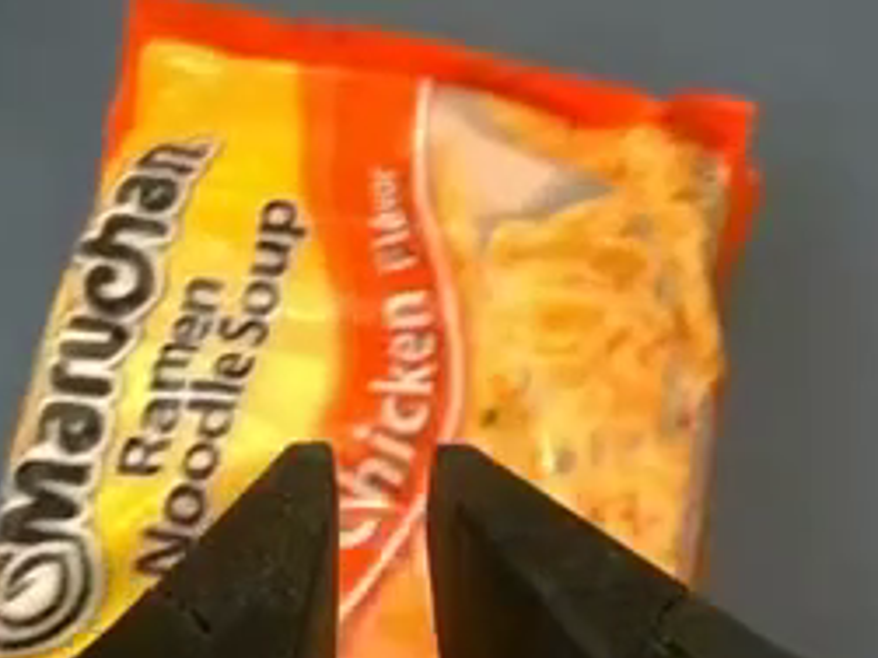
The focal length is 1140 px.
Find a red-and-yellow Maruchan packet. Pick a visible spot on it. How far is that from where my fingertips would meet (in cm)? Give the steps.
Where the fingertips would meet: at (384, 493), depth ~ 11.0 cm
Red-and-yellow Maruchan packet: at (414, 232), depth ~ 18.8 cm
Forward = object depth - fingertip depth = 18.8 - 11.0 = 7.8 cm
Right of the fingertips ~ 1.2 cm
Down from the fingertips ~ -2.9 cm
Straight-line distance = sqrt(forward**2 + right**2 + down**2) = sqrt(7.8**2 + 1.2**2 + (-2.9)**2) = 8.4 cm
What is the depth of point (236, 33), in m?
0.211
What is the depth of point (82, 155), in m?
0.240
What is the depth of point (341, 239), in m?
0.189
